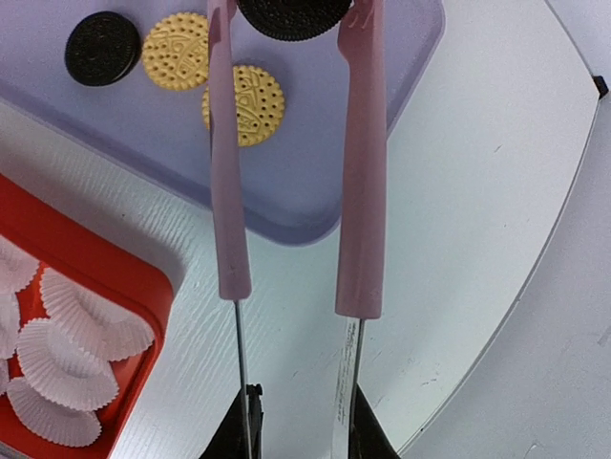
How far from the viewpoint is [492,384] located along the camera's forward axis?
296 millimetres

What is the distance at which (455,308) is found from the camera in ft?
0.905

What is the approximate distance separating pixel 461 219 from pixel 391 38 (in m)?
0.153

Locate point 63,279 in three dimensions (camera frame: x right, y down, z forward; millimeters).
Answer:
(-144, 30, 165)

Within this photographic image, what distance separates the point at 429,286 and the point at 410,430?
0.633 feet

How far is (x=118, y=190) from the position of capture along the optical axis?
18.2cm

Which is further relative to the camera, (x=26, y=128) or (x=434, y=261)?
(x=434, y=261)

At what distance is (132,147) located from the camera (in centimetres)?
17.5

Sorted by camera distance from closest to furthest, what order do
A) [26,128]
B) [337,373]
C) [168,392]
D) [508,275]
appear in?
[26,128] < [168,392] < [337,373] < [508,275]

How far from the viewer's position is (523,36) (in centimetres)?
22.4

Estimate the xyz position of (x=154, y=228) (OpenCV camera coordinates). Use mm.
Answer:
(-91, -1, 193)

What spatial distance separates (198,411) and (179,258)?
0.138 meters

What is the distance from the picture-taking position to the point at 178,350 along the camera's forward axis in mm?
219

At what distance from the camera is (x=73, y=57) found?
142mm

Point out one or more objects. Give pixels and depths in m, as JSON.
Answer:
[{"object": "black cookie", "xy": [293, 14], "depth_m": 0.094}, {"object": "purple tray", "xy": [297, 172], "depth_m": 0.204}]

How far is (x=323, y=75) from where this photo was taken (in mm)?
191

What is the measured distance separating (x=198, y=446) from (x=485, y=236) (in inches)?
12.83

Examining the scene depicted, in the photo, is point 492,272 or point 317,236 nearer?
point 317,236
